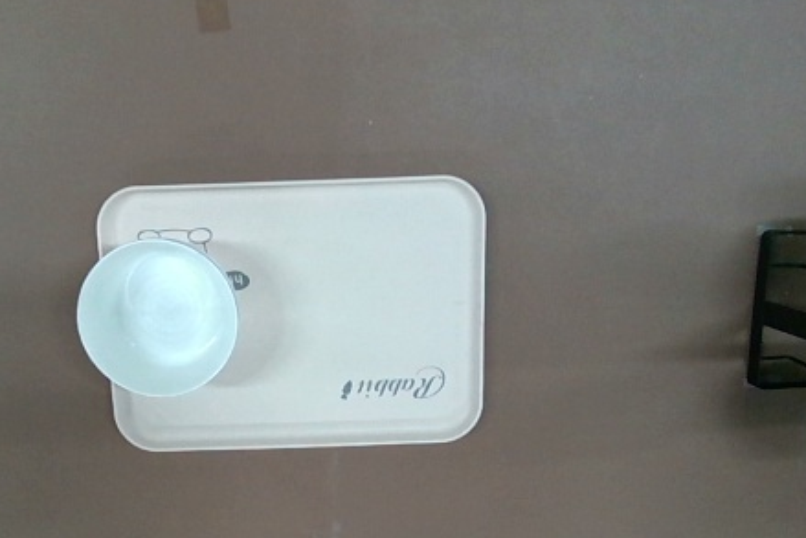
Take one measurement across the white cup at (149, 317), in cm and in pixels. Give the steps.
True size ≈ 11.8 cm
Opposite edges: (78, 317), (237, 317)
Apparent size = 237 - 78 = 159 px
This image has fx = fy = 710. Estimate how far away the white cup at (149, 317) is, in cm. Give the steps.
Depth = focal length * true size / apparent size = 710 * 11.8 / 159 = 52.7 cm
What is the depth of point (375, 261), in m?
0.572
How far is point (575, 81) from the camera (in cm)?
54.3
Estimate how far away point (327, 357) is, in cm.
58.9
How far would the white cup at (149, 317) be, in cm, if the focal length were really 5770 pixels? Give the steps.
Depth = focal length * true size / apparent size = 5770 * 11.8 / 159 = 428.2 cm
